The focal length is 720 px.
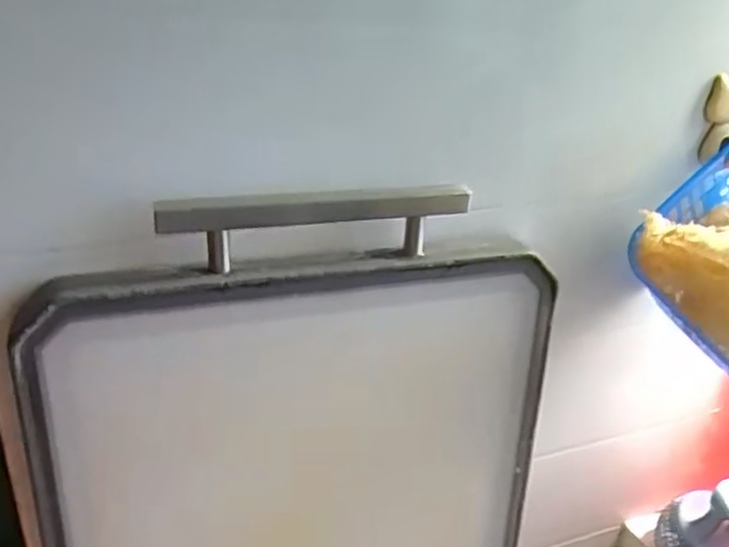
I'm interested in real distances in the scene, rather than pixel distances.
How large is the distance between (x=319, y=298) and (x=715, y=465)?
41.6 centimetres

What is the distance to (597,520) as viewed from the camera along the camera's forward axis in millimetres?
567

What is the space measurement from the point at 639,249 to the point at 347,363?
0.187 m

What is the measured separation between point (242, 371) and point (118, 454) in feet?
0.268

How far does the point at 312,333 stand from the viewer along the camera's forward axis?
36.8 cm

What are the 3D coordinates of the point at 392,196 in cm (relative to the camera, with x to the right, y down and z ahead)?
(1.4, -3.7, 34.7)

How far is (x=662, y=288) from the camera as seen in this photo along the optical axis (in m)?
0.415

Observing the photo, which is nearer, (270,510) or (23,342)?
(23,342)

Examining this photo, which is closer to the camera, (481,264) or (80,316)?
(80,316)

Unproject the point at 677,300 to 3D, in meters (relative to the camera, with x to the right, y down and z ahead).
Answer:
(0.185, 0.016, 0.411)

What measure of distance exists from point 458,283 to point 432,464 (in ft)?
0.416

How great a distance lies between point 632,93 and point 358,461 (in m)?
0.311

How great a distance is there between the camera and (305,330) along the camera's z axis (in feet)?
1.201

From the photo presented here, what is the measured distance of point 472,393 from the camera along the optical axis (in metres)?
0.410

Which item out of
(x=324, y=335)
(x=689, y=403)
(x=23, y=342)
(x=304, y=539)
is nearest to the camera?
(x=23, y=342)

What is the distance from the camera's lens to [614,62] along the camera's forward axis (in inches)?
17.88

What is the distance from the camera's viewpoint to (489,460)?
1.443 ft

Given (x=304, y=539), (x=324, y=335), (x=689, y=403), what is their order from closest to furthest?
(x=324, y=335) < (x=304, y=539) < (x=689, y=403)

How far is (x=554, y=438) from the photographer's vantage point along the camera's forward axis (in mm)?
507

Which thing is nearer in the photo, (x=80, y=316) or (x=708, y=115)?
(x=80, y=316)

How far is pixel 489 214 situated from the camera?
40.4 centimetres

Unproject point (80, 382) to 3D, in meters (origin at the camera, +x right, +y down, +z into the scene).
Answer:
(-0.128, 0.050, 0.345)

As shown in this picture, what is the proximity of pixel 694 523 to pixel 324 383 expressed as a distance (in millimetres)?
320
